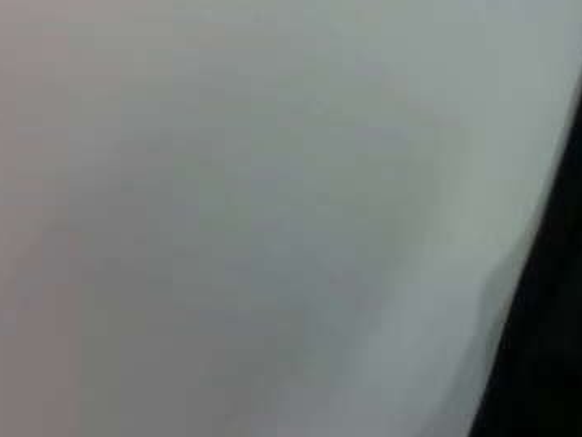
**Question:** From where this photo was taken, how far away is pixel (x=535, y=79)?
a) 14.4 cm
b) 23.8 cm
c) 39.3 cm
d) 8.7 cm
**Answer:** b)

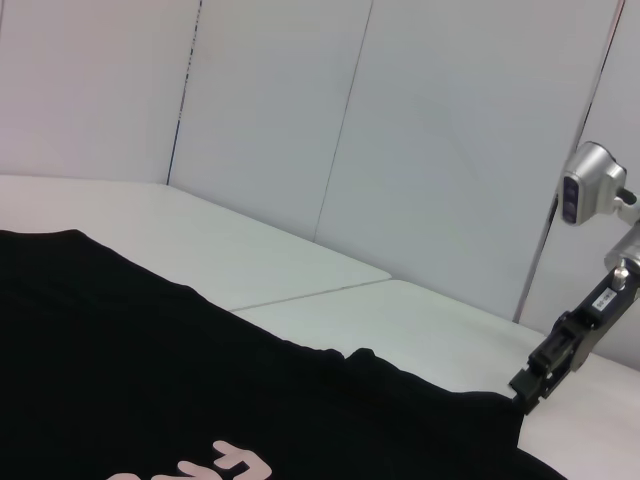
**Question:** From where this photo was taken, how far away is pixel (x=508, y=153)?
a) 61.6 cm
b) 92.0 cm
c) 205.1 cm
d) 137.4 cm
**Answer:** b)

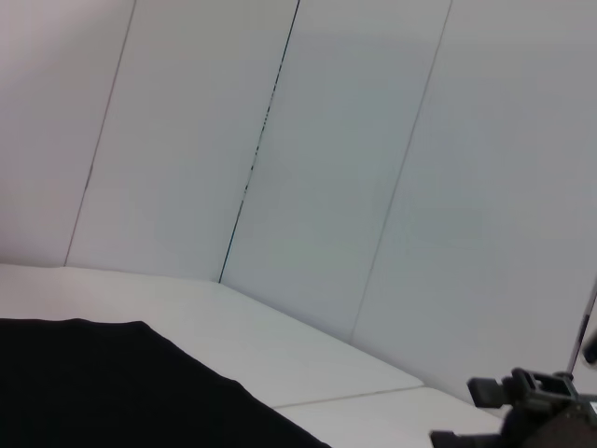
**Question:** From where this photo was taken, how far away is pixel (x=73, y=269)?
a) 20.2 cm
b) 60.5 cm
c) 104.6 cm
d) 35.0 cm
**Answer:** c)

